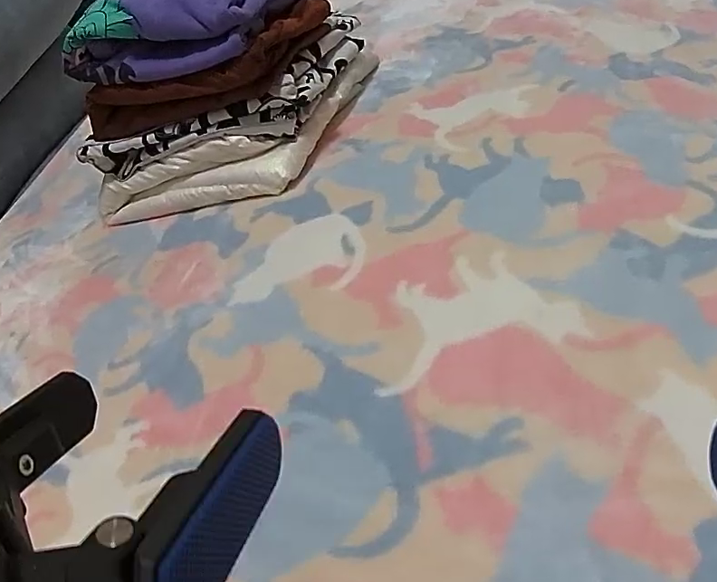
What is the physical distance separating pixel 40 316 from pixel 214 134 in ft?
0.918

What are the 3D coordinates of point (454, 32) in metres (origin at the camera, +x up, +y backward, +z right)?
(0.374, -0.732, 0.126)

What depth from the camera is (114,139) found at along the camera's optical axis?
0.585m

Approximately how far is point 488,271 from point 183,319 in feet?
0.870

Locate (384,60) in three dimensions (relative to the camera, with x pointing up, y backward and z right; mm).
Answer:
(319, -726, 26)

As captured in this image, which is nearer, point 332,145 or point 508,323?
point 508,323

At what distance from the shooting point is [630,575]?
22.4cm

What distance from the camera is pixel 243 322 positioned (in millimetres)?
452

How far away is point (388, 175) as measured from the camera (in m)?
0.537

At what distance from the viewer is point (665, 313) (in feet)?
1.087

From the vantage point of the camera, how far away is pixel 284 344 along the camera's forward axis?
16.57 inches

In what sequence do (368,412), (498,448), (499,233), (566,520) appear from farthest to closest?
(499,233) > (368,412) > (498,448) > (566,520)

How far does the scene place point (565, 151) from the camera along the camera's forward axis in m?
0.483

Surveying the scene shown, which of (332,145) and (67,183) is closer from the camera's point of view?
(332,145)

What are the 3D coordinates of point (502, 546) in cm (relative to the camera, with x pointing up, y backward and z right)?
(-13.5, -26.1, 6.9)

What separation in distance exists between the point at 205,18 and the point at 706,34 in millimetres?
612

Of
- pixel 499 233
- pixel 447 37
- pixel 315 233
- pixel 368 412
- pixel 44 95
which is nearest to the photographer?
pixel 368 412

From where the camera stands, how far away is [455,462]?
30.7 cm

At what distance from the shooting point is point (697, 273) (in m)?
0.343

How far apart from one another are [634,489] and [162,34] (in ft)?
1.830

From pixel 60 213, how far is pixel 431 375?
626 mm

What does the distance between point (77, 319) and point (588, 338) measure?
477 mm
